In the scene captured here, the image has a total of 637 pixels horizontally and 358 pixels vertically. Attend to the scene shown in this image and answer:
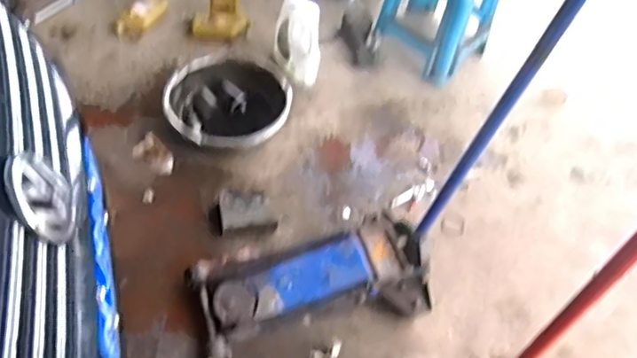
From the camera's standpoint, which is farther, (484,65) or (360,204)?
(484,65)

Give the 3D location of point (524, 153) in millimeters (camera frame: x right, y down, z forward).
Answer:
(706, -87, 1941)

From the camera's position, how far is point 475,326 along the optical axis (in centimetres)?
158.0

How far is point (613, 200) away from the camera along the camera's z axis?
5.913 ft

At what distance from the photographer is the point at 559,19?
3.186 ft

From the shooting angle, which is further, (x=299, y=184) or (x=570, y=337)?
(x=299, y=184)

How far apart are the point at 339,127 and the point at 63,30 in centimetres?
104.4

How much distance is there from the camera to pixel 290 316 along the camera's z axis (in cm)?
142.5

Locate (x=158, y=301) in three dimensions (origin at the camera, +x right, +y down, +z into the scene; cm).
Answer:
(-42.3, 32.4, 149.7)

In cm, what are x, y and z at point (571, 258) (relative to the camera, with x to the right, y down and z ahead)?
(73.2, 23.0, 164.0)

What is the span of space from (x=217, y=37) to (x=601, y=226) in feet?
4.767

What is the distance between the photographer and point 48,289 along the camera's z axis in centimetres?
80.8

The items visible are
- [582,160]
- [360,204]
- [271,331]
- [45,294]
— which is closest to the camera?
[45,294]

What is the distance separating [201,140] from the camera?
170.9cm

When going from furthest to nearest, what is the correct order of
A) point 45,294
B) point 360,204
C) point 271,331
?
point 360,204
point 271,331
point 45,294

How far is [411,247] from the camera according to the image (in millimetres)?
1500

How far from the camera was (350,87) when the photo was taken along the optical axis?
6.693 ft

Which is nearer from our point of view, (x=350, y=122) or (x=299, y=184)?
(x=299, y=184)

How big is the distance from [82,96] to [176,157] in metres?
0.371

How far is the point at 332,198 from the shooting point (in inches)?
68.51

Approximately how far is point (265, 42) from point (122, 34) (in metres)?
0.511

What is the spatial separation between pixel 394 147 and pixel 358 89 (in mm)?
277

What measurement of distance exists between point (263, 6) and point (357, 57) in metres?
0.464
